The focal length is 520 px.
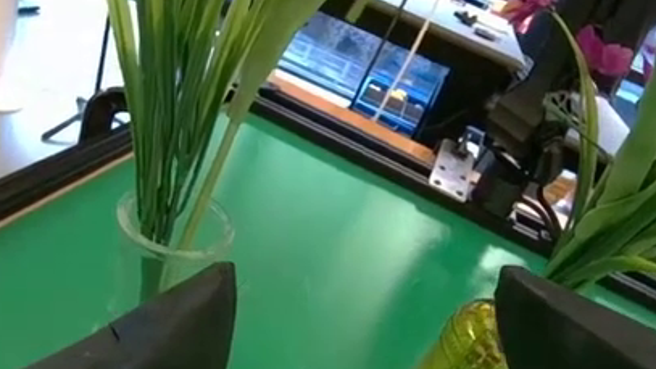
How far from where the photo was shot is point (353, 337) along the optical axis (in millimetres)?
403

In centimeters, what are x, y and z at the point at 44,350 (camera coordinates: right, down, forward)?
(-16.7, 9.8, 29.8)

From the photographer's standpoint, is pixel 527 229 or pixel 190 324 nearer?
pixel 190 324

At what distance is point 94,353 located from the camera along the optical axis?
2.58 inches

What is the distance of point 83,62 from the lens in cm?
267.4

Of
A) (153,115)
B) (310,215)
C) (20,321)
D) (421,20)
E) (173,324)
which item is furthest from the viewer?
(421,20)

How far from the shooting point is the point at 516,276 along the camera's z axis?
0.325ft

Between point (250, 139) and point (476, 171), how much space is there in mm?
315

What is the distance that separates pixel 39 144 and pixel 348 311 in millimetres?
1936

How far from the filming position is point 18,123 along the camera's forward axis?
2040 mm

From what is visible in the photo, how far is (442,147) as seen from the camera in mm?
768

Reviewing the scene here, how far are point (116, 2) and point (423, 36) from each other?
0.794 metres

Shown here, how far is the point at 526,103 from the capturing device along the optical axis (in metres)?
0.586

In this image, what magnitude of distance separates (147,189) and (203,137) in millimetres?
31

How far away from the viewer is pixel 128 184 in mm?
461

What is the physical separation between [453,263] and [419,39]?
1.617 ft

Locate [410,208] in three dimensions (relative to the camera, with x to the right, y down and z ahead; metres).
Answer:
(0.096, 0.029, 0.616)

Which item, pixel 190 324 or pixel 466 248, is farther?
pixel 466 248

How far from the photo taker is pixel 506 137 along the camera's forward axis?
0.610 meters

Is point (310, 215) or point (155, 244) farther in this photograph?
point (310, 215)

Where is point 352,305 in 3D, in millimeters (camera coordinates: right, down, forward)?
(20, 101, 434)

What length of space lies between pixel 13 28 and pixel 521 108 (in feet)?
6.881

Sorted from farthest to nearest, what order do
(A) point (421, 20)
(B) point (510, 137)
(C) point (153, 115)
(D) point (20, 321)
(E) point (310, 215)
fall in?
(A) point (421, 20)
(B) point (510, 137)
(E) point (310, 215)
(D) point (20, 321)
(C) point (153, 115)
